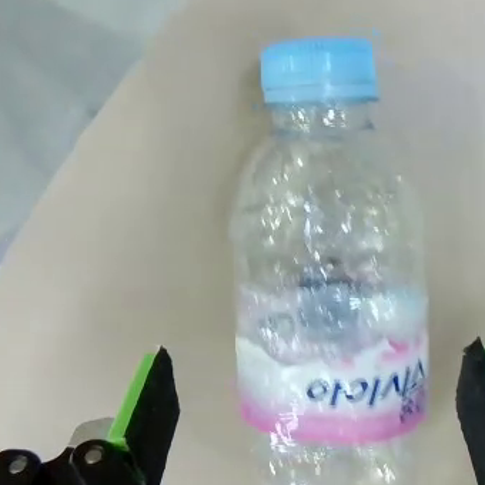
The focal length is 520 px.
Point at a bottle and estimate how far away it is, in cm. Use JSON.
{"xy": [327, 231], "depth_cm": 12.6}
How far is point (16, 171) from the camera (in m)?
1.10
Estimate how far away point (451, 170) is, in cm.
16.5
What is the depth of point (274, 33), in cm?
15.9
